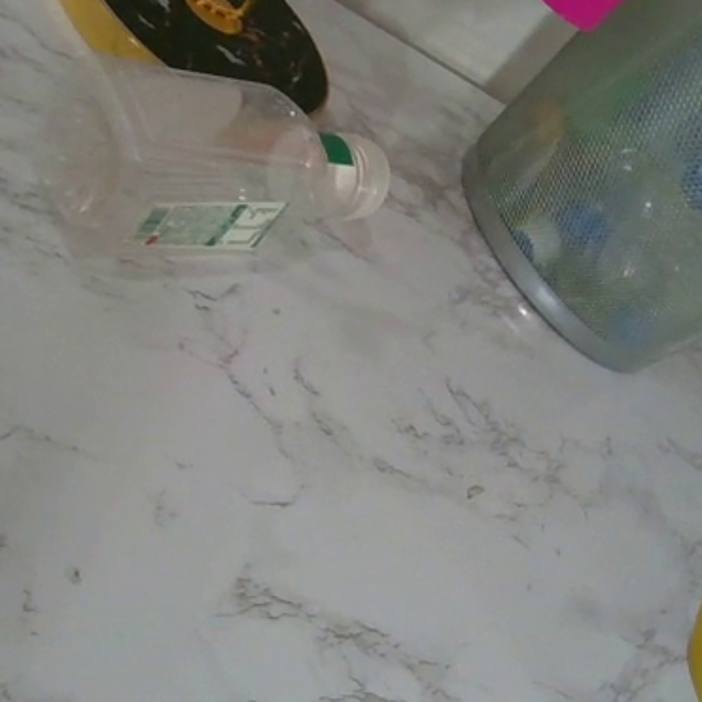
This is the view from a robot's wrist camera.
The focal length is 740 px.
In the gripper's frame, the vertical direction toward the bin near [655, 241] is down.
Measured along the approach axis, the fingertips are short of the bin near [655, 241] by 355 mm.
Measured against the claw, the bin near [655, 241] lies right.
